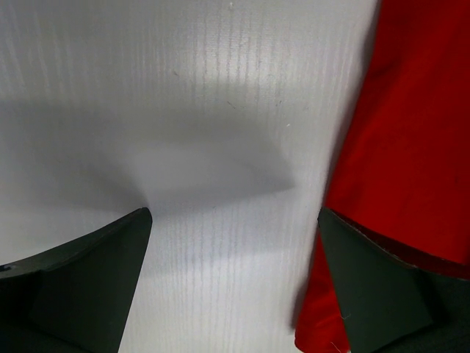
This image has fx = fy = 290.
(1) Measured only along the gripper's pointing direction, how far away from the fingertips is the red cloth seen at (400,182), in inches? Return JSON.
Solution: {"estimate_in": 1}
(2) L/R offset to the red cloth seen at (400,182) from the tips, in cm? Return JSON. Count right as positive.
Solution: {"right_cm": 11}
